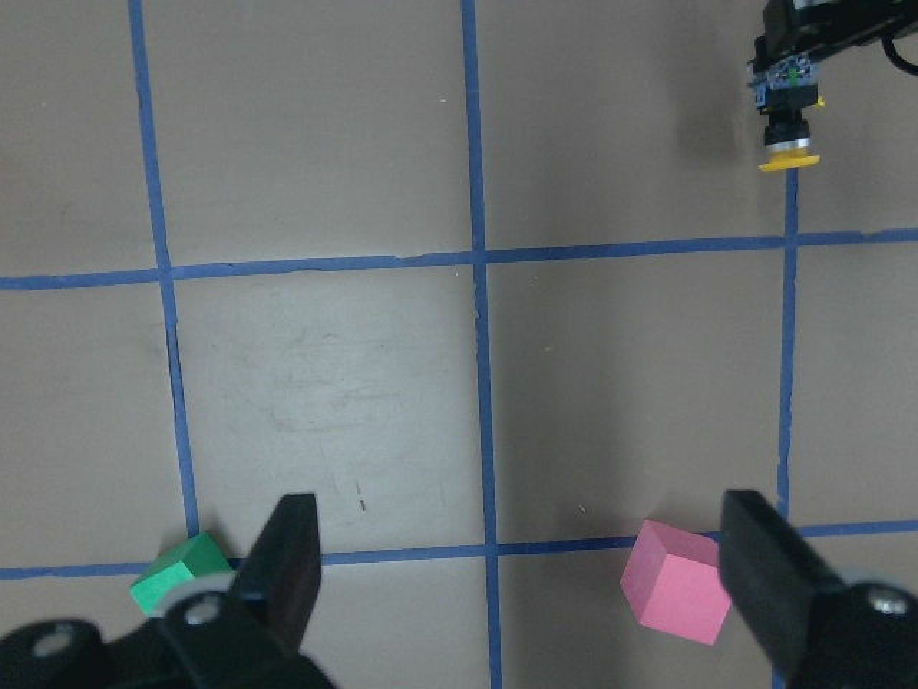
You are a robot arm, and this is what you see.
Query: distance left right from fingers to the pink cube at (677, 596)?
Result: 13.3cm to the right
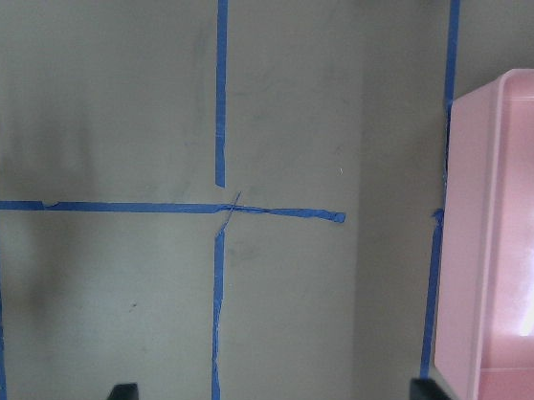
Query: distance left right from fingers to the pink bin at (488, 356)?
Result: 26.7cm to the right
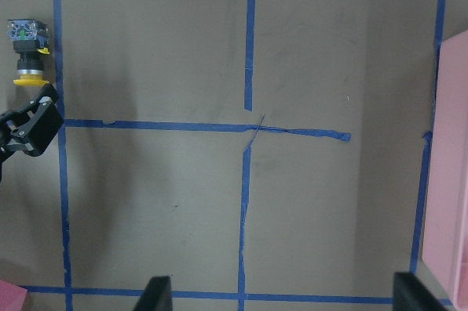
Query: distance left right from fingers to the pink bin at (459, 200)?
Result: 21.1cm to the right
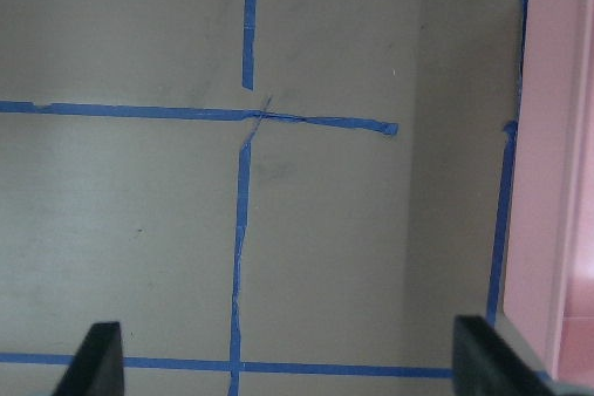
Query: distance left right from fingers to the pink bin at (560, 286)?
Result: 21.9cm to the right
